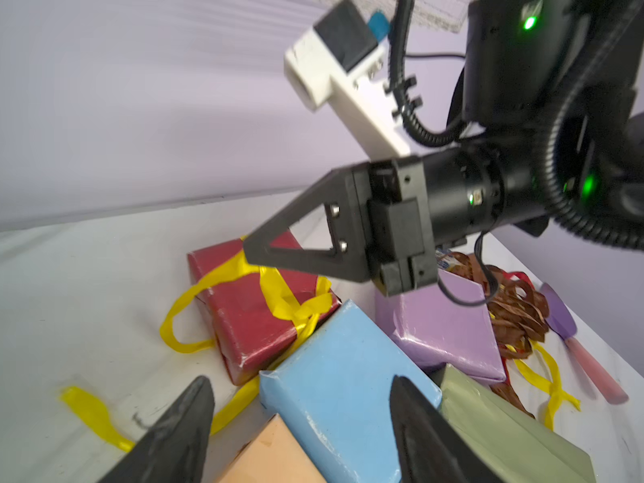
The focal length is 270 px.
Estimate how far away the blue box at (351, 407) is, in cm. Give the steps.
Actual size ≈ 13.8 cm
Opposite edges: (303, 449), (409, 358)
Size in the image = sqrt((409 - 303)^2 + (449 - 358)^2) = 140 px
Distance = focal length * actual size / size in the image = 270 * 13.8 / 140 = 26.6 cm
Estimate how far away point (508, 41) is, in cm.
13.6
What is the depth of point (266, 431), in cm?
23.4
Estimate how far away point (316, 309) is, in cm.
29.1
